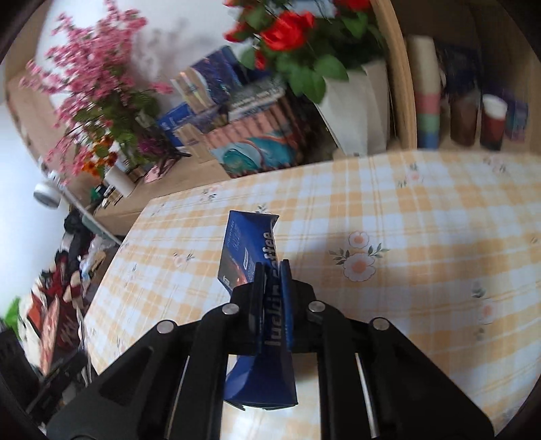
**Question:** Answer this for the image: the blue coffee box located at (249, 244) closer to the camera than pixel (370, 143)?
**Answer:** Yep

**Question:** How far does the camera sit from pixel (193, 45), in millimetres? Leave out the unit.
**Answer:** 535

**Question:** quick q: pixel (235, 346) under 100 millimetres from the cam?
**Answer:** Yep

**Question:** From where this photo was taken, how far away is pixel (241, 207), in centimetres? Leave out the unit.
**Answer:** 39.3

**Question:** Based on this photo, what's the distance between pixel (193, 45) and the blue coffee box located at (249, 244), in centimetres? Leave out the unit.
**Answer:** 81.1

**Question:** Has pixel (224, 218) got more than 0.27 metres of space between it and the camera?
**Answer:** Yep

